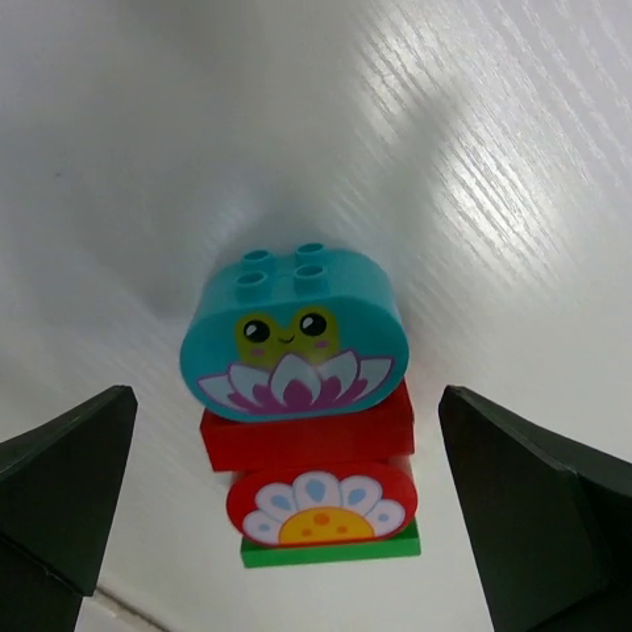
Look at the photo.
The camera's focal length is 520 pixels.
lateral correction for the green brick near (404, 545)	right
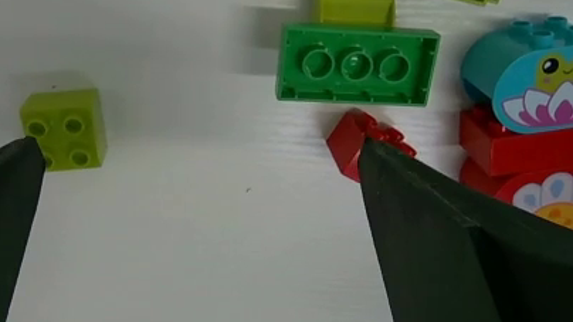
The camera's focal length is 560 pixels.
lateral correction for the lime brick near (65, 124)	left
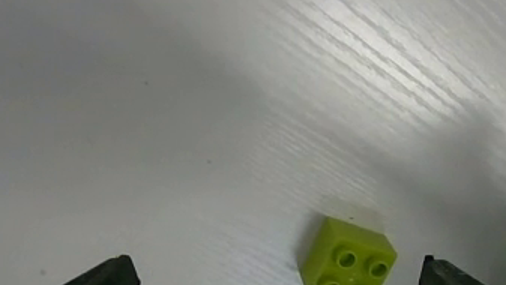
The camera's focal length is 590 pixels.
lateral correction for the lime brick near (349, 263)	right
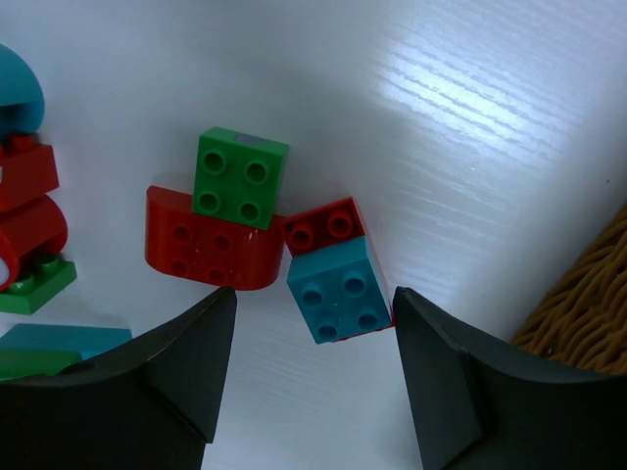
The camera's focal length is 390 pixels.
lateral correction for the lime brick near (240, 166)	left
